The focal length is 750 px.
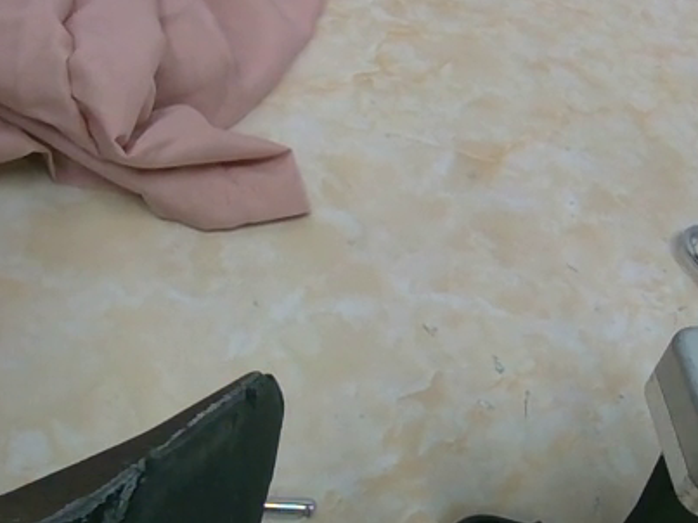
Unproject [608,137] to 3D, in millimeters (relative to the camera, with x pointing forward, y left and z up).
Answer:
(512, -184, 89)

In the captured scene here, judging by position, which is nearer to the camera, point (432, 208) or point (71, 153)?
point (71, 153)

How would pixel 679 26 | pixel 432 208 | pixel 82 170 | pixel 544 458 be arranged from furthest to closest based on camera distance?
pixel 679 26
pixel 432 208
pixel 82 170
pixel 544 458

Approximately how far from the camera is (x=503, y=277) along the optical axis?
15.80 inches

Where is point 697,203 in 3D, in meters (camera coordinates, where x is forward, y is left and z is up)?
(0.487, -0.240, 0.041)

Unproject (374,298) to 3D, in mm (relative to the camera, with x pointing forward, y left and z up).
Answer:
(374, -14, -19)

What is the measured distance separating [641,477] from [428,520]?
11.1cm

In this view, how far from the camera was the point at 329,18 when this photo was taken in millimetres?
522

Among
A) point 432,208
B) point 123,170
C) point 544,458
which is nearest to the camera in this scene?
point 544,458

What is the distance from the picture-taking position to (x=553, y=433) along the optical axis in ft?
1.124

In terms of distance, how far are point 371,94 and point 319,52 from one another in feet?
0.148

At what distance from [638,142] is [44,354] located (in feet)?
1.313

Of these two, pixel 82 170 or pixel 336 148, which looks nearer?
pixel 82 170

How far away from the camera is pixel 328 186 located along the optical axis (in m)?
0.417

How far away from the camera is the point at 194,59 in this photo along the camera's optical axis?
1.252 feet

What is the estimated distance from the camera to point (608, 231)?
1.464 feet

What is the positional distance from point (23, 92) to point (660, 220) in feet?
1.178

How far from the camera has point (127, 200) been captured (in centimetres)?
38.1

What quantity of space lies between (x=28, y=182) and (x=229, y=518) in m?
0.290

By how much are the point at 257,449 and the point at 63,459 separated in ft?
0.598

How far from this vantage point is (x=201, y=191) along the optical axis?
37.2 cm

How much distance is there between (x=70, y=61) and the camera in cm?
32.8

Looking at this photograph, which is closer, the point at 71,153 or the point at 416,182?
the point at 71,153
